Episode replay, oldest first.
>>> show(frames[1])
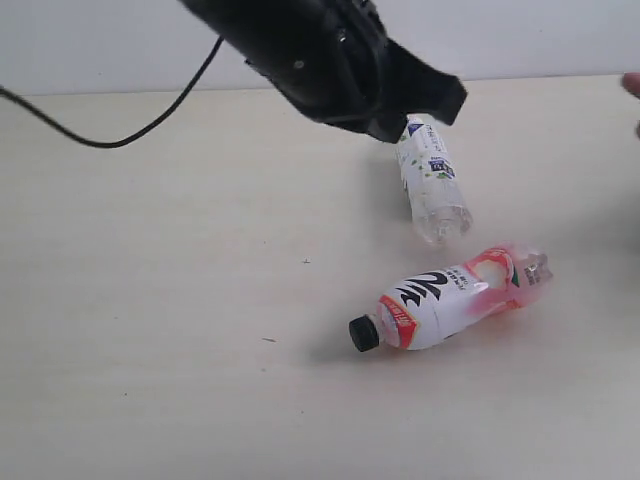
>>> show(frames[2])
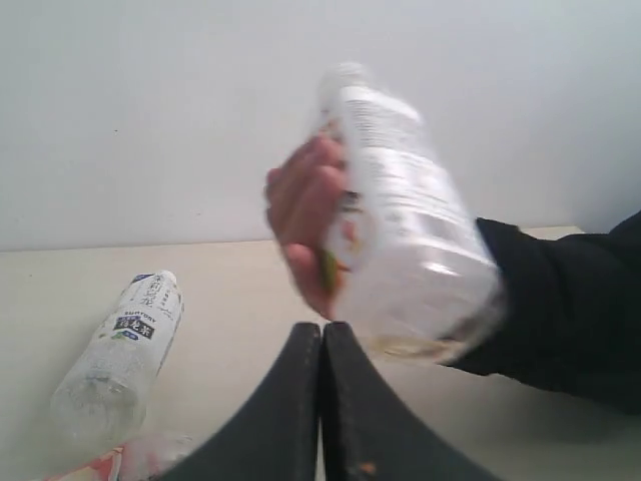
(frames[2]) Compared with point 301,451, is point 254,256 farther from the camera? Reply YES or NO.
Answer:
YES
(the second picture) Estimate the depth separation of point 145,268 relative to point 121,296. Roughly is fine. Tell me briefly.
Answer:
Approximately 15 cm.
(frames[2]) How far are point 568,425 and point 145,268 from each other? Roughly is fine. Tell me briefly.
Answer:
approx 49 cm
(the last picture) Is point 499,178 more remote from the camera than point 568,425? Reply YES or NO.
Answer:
YES
